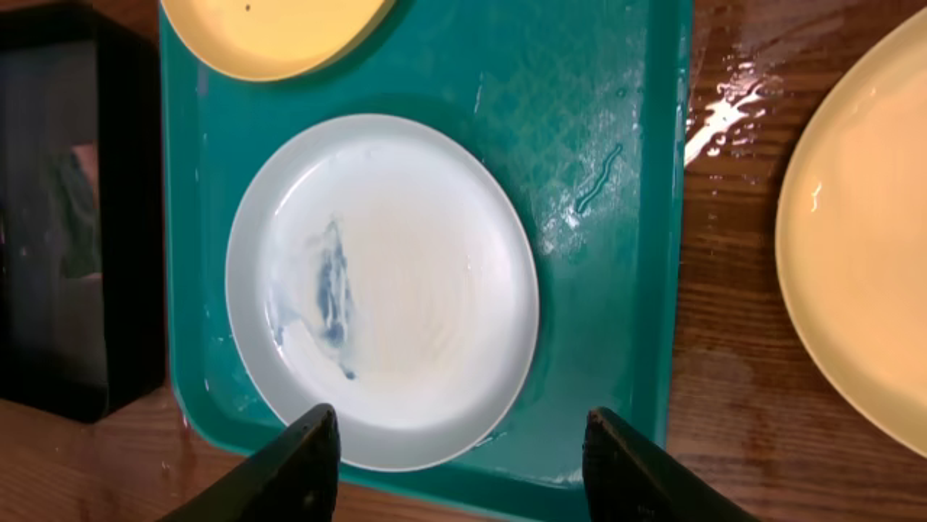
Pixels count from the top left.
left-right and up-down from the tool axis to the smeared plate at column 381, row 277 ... 43 mm left; 45 mm down.
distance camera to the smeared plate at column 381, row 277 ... 258 mm.
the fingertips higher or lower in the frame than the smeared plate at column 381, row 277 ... Lower.
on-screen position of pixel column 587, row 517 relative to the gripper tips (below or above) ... Below.
